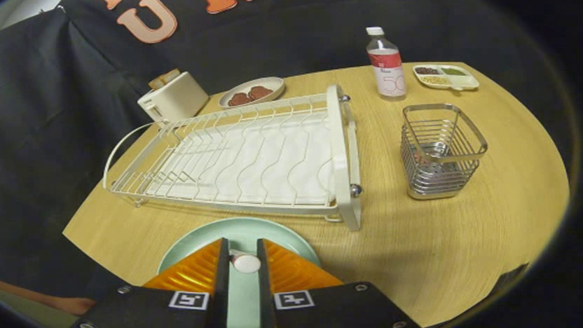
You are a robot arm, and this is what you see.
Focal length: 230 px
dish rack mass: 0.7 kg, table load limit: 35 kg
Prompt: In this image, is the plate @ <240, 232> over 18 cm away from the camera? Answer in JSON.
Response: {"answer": true}

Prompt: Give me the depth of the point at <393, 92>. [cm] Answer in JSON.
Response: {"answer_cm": 40.5}

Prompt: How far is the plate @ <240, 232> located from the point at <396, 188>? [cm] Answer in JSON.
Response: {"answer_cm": 20.8}

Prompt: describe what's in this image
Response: A gripper with orange fingers is over a light green plate on a wooden table, with a cream dish rack, a toaster, a dish of reddish-brown food, a bottle, a wire basket and a divided tray around it.

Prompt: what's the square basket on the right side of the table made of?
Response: It looks like it's made of shiny metal wire.

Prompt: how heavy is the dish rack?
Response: 0.7 kg

